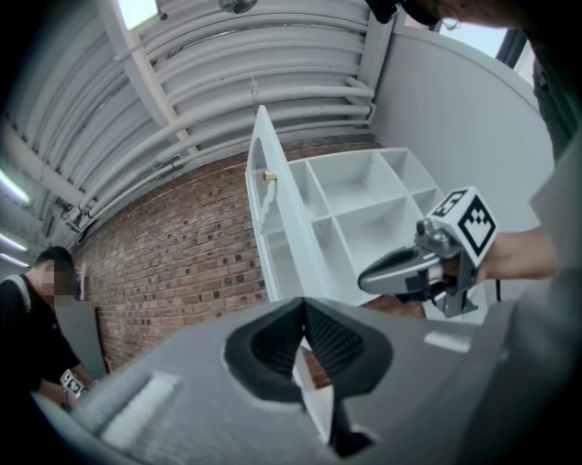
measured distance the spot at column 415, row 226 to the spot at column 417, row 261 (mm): 576
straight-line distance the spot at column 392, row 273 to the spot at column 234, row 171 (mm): 1192
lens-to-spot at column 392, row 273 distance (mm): 145
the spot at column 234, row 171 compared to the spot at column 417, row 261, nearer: spot at column 417, row 261
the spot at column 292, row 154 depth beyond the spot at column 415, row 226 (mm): 547
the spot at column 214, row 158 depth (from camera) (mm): 1072
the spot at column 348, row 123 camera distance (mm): 1002
